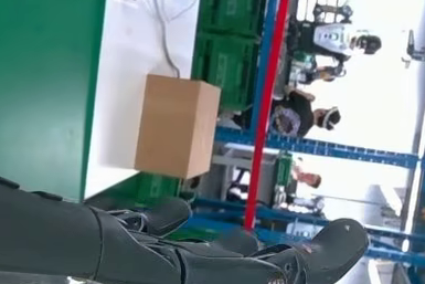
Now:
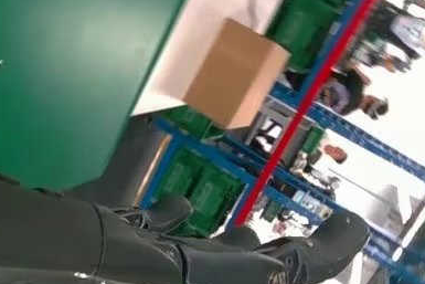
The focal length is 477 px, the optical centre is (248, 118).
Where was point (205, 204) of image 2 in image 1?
hidden
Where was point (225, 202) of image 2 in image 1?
hidden
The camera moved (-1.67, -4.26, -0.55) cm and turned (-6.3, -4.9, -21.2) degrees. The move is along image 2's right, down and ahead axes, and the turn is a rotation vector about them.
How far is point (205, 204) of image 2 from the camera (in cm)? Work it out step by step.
Same point in image 1: hidden, so can't triangulate
Depth ≈ 283.5 cm
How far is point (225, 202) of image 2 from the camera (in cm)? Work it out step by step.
Same point in image 1: hidden, so can't triangulate
Depth ≈ 285.8 cm
